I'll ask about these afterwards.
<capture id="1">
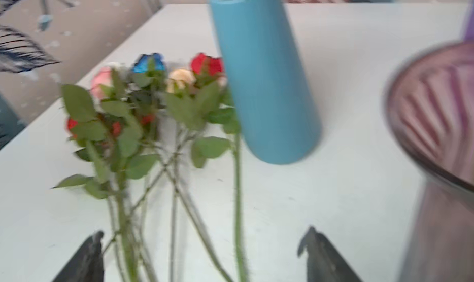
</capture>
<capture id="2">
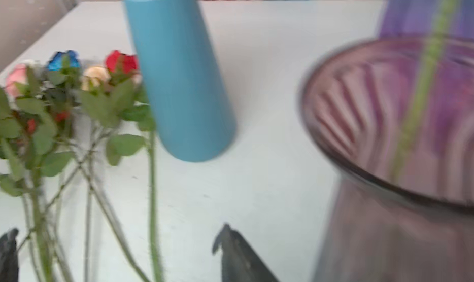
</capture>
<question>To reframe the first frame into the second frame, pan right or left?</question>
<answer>Right.</answer>
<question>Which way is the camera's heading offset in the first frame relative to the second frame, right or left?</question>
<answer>Left.</answer>
